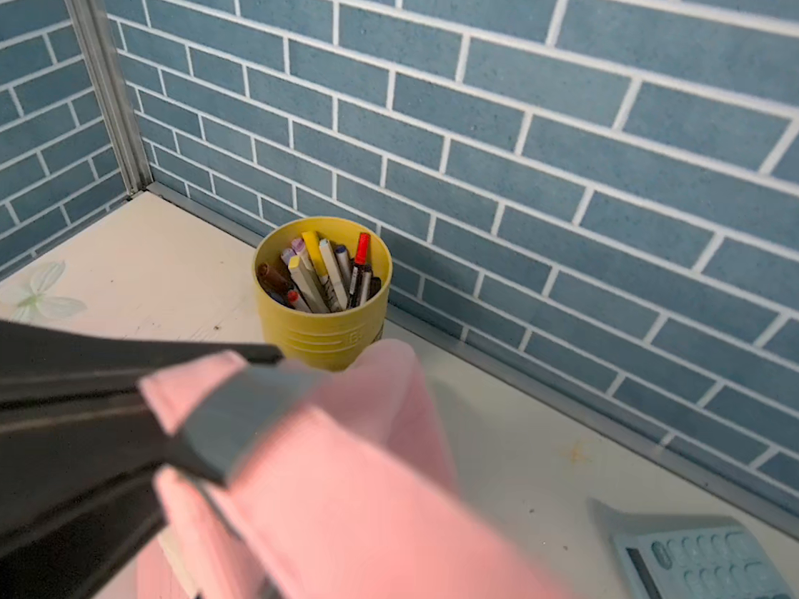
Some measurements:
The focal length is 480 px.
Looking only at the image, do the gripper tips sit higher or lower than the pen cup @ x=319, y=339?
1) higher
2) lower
2) lower

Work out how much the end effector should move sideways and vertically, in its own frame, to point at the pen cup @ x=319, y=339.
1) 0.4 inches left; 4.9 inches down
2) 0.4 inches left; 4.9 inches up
1) 0.4 inches left; 4.9 inches down

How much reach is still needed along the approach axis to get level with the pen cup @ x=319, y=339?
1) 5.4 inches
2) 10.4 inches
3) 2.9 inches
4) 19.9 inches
2) 10.4 inches

